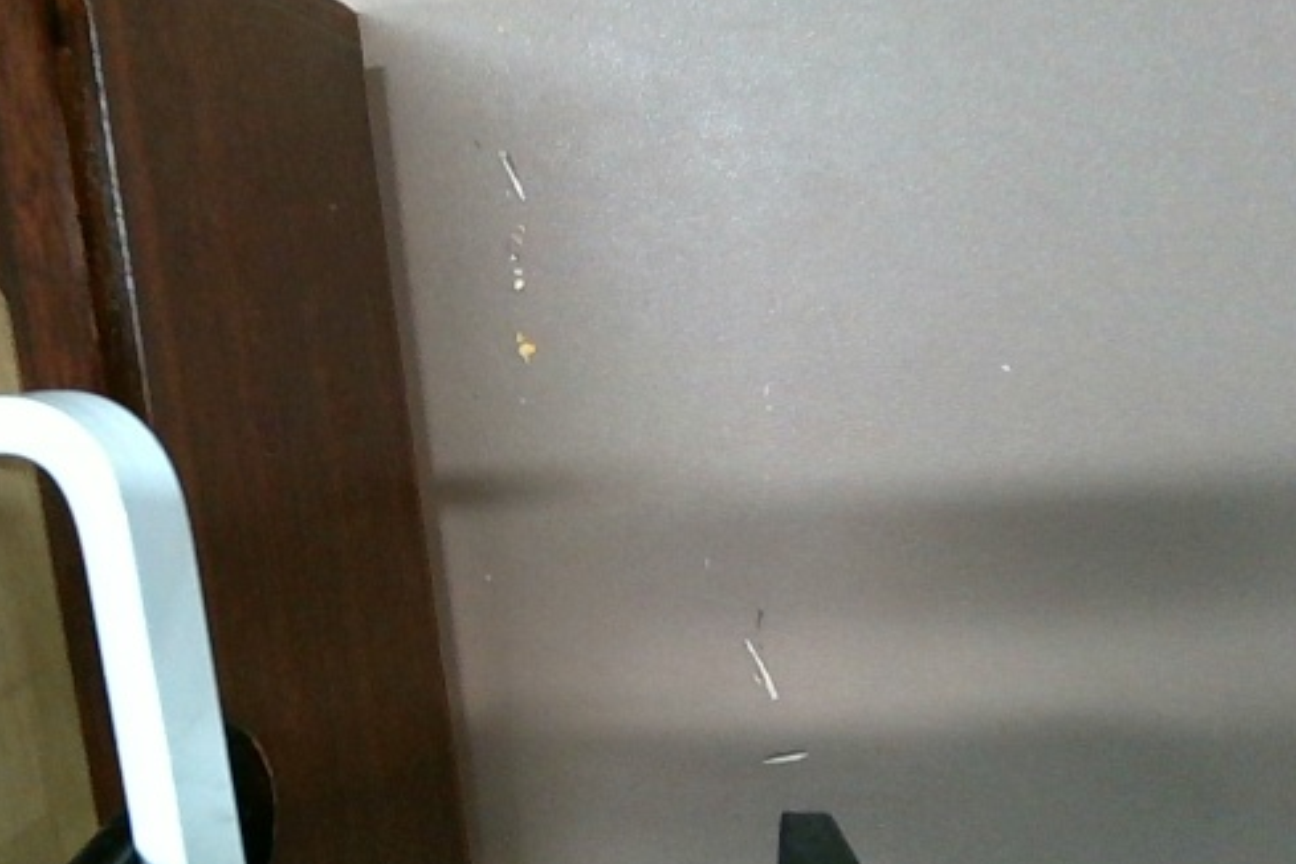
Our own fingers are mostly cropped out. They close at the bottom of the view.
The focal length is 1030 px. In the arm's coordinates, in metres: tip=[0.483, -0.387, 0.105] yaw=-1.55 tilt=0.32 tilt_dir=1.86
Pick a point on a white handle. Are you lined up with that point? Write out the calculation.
White handle: at (115, 475)
Spot straight below the gripper: (634, 611)
Offset right in the picture ≈ -0.031 m
Offset up in the picture ≈ 0.066 m
Picture right, in the arm's axes = (cos(yaw), sin(yaw)) = (cos(-1.55), sin(-1.55)) = (0.021, -1.000)
Picture up, in the arm's axes = (-sin(yaw), cos(yaw)) = (1.000, 0.021)
Move = offset right * picture right + offset up * picture up = -0.031 * (0.021, -1.000) + 0.066 * (1.000, 0.021) = (0.065, 0.032) m
Goal = tip + move = (0.483, -0.387) + (0.065, 0.032) = (0.548, -0.355) m
Distance to move = sqrt(0.065^2 + 0.032^2) = 0.072 m
Lined up (within 0.02 m)? 0.072 >= 0.02, so no
